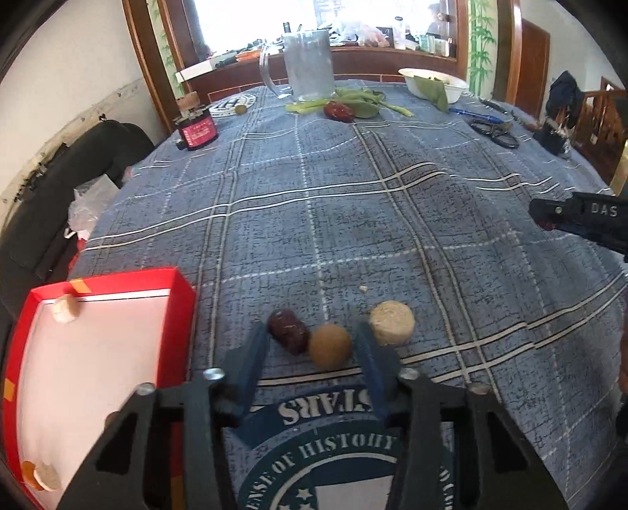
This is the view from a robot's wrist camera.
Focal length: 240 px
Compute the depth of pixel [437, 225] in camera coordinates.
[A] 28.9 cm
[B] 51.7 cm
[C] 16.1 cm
C
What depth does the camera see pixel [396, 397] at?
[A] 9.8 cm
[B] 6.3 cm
B
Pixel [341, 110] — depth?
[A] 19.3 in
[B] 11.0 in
B
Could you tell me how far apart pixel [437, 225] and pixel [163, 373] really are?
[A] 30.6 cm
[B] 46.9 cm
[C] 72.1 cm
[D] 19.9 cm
D
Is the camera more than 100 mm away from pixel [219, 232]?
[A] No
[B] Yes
B
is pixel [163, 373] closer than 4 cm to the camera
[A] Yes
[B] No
B
